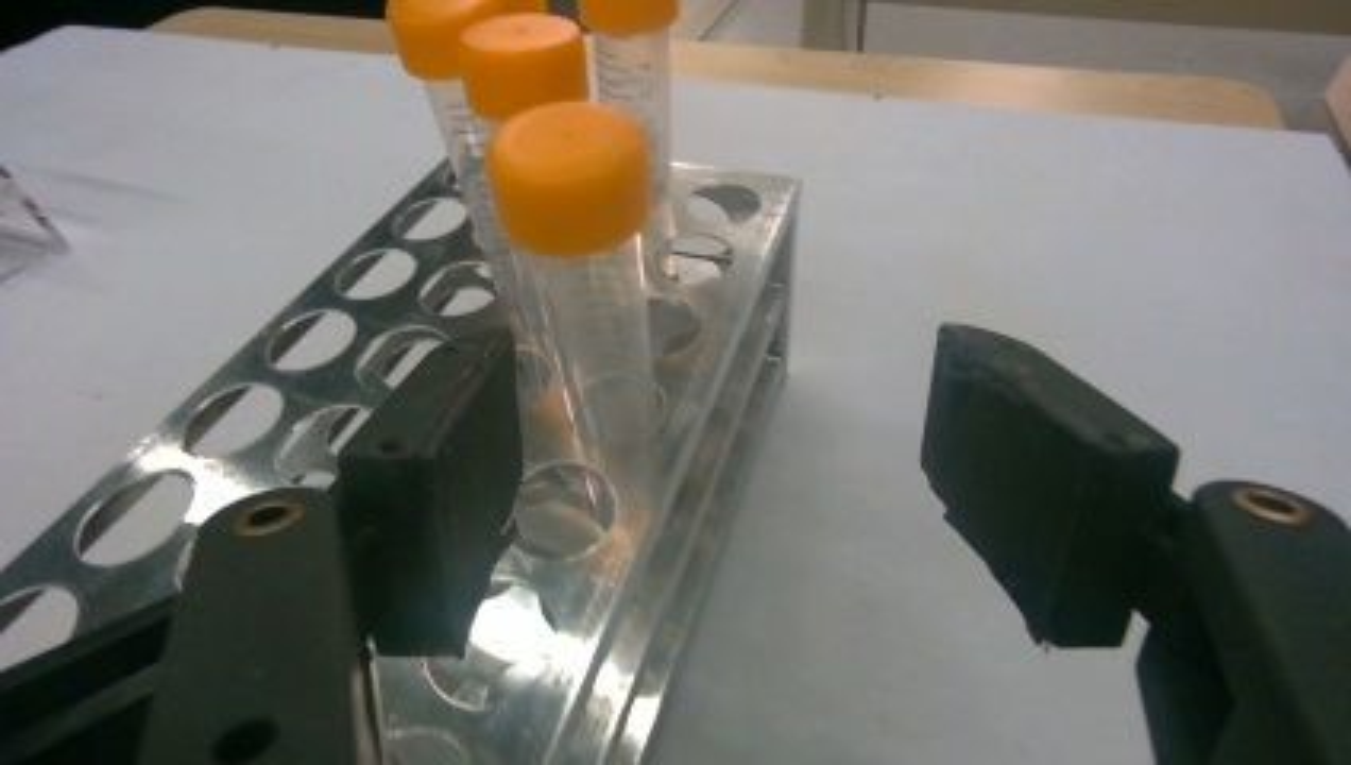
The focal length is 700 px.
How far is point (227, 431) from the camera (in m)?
0.132
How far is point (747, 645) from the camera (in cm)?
17.2
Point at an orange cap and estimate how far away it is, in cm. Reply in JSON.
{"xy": [568, 148], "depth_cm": 8.6}
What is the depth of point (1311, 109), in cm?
160.1
